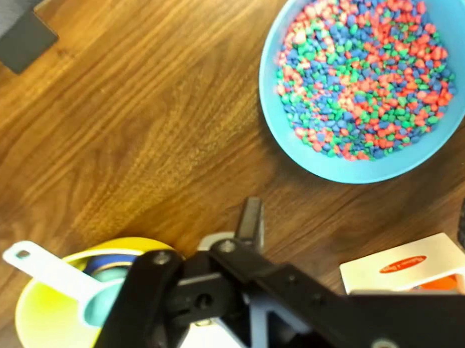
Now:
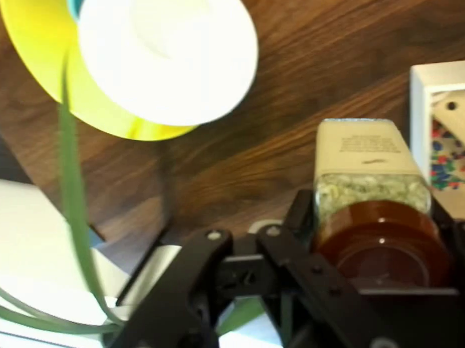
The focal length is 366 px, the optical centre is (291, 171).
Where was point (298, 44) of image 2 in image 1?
hidden
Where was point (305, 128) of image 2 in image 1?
hidden
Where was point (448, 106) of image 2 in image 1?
hidden
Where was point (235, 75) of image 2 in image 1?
out of view
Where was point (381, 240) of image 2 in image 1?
out of view
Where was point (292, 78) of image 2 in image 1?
hidden
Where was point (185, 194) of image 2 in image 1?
out of view
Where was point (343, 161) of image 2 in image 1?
out of view
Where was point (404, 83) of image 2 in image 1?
[337, 275]
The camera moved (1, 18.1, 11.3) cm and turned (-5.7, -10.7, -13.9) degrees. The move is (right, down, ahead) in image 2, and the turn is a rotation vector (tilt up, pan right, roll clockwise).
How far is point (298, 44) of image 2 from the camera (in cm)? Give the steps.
In image 1: hidden, so can't triangulate
Depth by eye ≈ 32.2 cm
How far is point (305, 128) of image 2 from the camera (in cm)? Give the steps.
In image 1: hidden, so can't triangulate
Depth by eye ≈ 36.1 cm
